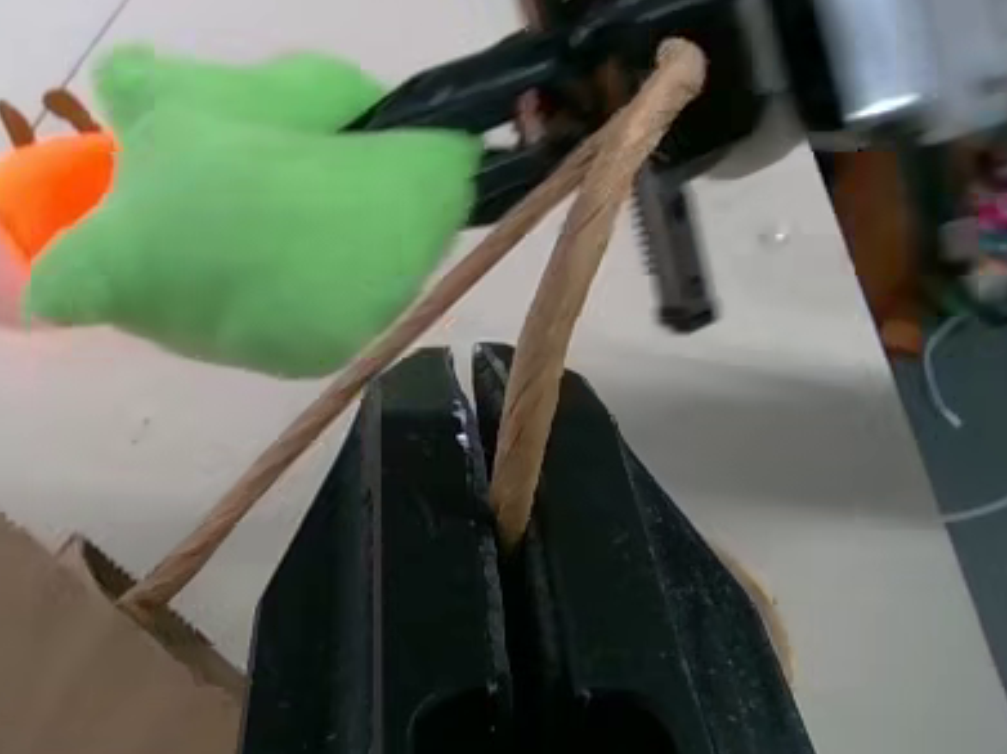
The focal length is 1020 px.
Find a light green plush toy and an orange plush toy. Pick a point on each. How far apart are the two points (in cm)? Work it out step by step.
Light green plush toy: pixel (261, 240), depth ≈ 18.1 cm
Orange plush toy: pixel (47, 181), depth ≈ 36.8 cm
Offset in the image plane ≈ 10.2 cm
Depth offset = 36.8 - 18.1 = 18.7 cm
Distance = √(offset in the image plane² + depth offset²) = √(10.2² + 18.7²) = 21.3 cm
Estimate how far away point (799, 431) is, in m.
0.381
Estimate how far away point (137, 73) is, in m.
0.215
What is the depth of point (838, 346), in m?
0.422
